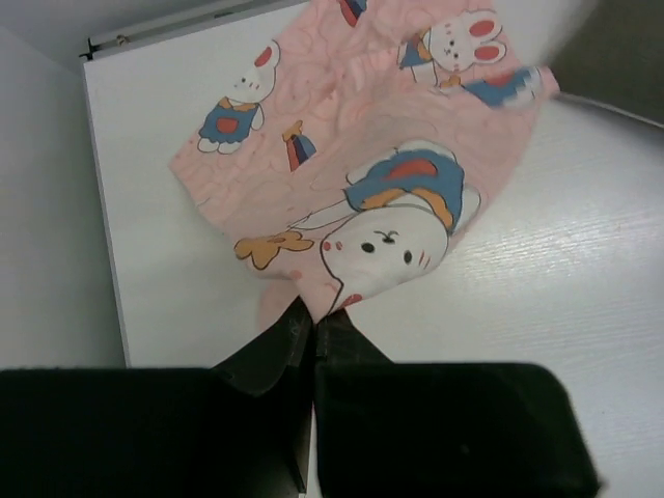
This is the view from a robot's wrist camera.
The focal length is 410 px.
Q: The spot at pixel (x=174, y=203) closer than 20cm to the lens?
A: Nope.
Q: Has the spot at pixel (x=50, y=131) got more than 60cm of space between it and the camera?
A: Nope.
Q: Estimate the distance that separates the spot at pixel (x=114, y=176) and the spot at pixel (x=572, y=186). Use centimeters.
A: They're about 45cm apart.
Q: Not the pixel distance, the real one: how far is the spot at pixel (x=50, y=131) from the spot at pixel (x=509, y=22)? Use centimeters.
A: 48cm
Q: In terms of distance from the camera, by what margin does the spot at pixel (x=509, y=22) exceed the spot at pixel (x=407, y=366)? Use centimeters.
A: Just about 33cm.
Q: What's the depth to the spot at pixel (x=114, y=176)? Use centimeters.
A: The camera is 42cm from the spot at pixel (x=114, y=176).
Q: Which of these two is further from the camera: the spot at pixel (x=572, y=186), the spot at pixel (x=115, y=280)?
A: It's the spot at pixel (x=115, y=280).
